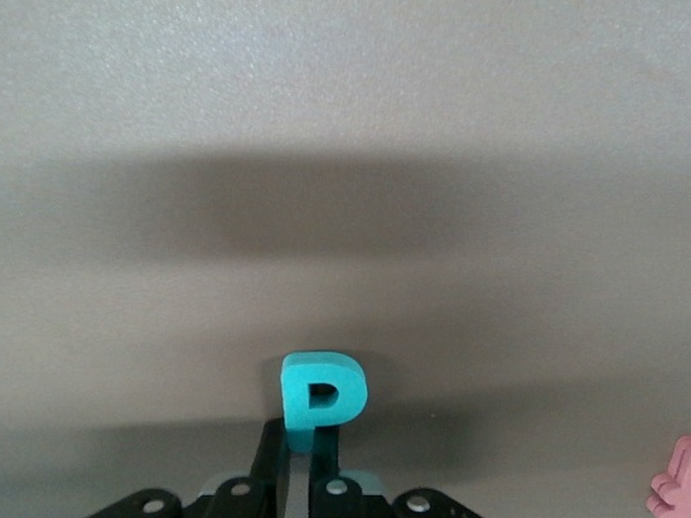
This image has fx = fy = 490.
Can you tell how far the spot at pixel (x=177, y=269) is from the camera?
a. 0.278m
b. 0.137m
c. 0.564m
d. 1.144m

b.

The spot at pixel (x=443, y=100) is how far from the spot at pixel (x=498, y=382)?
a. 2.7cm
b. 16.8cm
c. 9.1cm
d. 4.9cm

c.

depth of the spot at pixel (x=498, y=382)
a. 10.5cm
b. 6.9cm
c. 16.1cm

c.

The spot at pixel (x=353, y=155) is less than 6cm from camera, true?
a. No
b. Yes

a.

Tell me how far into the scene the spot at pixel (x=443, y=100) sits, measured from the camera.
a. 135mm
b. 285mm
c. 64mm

a.

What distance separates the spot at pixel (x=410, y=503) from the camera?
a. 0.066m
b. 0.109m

b.

